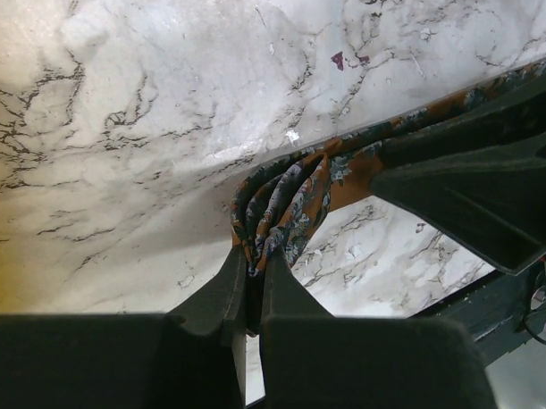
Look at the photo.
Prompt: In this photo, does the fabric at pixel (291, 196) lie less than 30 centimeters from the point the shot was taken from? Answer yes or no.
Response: yes

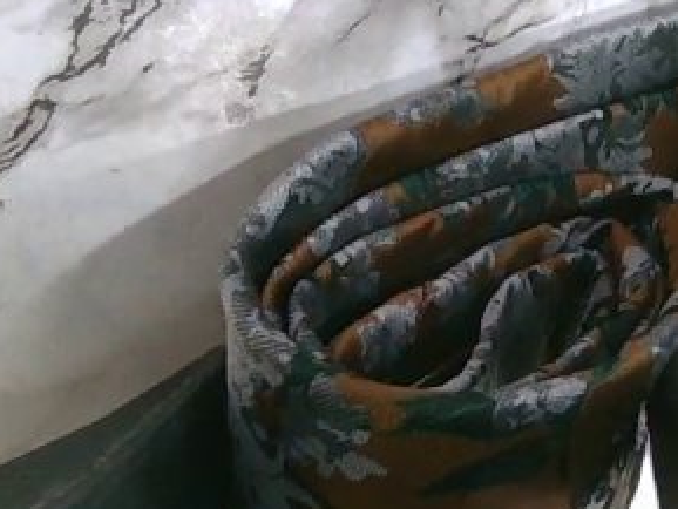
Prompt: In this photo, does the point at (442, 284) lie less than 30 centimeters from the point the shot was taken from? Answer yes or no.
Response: yes

